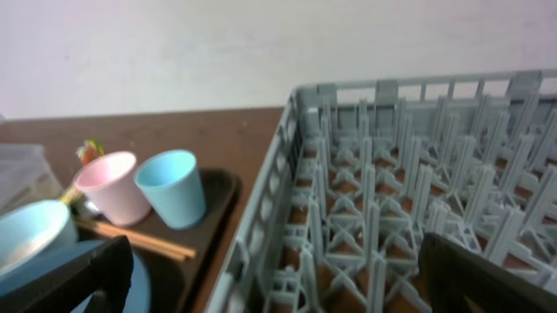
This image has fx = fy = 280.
### Find the true width of the light-blue cup @ x=167, y=175. (in cm)
6.7

### Depth to the light-blue cup @ x=167, y=175, please. (in cm)
38.2

### Whats the length of the light-blue cup @ x=167, y=175
(in cm)
10.5

### So how far away from us is the white-pink cup @ x=91, y=181 in this picture in cm?
37.8

